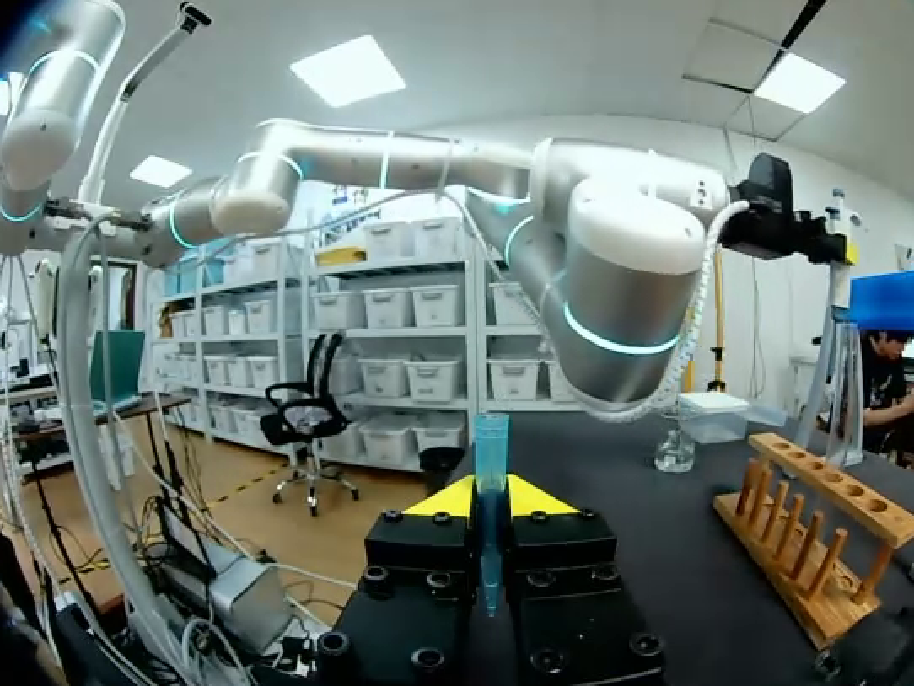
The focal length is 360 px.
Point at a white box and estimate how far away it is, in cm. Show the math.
Pixel: (439, 302)
Opposite edges: (413, 307), (462, 304)
Apparent size = √((462 - 413)² + (307 - 304)²) = 49 px
Physical size ≈ 29.0 cm
Depth = focal length × physical size / apparent size = 360 × 29.0 / 49 = 213.1 cm
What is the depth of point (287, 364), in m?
2.220
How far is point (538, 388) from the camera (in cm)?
201.7
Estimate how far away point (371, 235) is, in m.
2.044
